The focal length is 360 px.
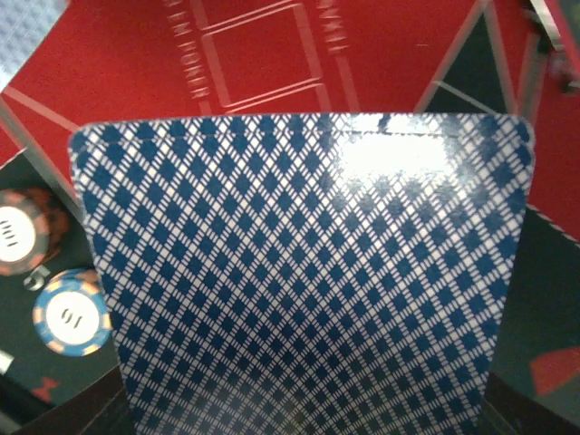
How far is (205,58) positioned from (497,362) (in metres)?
0.20

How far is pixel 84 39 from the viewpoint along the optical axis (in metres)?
0.17

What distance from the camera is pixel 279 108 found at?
6.59 inches

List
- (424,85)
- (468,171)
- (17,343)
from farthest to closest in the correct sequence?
(17,343) → (424,85) → (468,171)

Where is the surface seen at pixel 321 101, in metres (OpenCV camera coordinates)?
(0.016, -0.055, 0.165)

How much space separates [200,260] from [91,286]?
150 millimetres

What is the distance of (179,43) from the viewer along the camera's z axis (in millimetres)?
168

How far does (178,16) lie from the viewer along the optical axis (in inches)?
6.54

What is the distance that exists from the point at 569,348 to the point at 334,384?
0.17m

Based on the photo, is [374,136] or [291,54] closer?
[374,136]

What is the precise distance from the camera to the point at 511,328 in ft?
0.56

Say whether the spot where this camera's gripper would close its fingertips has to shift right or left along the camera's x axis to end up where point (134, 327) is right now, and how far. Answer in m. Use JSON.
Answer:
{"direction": "left", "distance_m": 0.026}

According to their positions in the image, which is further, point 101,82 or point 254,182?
point 101,82

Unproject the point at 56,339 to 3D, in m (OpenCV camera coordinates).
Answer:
(-0.116, 0.061, 0.177)

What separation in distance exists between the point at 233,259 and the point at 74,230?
0.551 ft

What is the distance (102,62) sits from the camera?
172 mm

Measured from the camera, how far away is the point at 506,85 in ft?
0.52

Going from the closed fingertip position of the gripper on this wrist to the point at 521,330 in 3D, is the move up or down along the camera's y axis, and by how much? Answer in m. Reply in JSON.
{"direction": "down", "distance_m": 0.021}

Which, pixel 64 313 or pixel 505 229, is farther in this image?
pixel 64 313

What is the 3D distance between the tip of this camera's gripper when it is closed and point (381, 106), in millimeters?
116

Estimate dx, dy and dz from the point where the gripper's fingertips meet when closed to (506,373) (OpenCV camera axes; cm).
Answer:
(10.6, 4.4, 7.8)

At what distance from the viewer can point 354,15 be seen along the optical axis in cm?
16.0

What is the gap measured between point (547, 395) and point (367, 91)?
17.3 cm

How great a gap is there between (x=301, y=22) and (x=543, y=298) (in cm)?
17.3

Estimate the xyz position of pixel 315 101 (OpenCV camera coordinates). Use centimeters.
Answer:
(1.4, -5.5, 16.6)

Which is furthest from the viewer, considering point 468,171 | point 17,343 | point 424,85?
point 17,343

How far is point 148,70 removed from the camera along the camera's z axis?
0.559ft
